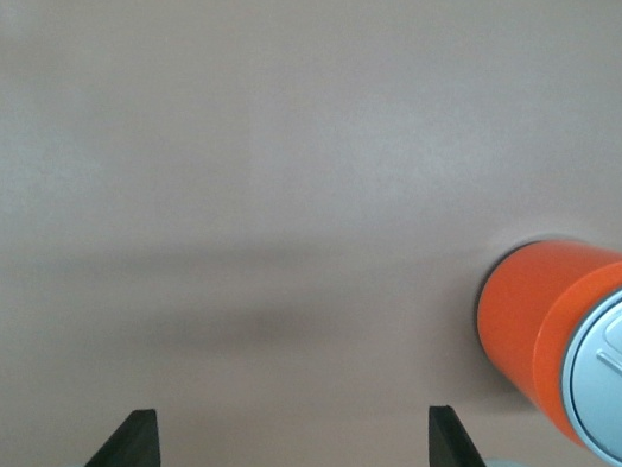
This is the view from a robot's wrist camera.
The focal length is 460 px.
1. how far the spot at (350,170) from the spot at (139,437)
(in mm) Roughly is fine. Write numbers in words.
four hundred forty millimetres
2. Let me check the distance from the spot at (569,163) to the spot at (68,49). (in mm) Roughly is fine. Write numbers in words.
six hundred eight millimetres
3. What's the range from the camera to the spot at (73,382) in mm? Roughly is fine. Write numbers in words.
five hundred ninety-six millimetres
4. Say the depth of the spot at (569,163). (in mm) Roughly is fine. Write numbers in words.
five hundred thirty-one millimetres
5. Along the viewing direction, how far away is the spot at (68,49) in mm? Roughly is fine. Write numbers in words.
five hundred fifty-six millimetres
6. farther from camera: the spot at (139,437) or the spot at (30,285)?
the spot at (30,285)
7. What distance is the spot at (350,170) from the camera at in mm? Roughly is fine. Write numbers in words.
five hundred forty-eight millimetres
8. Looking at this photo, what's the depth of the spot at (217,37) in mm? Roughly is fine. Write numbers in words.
five hundred forty-four millimetres
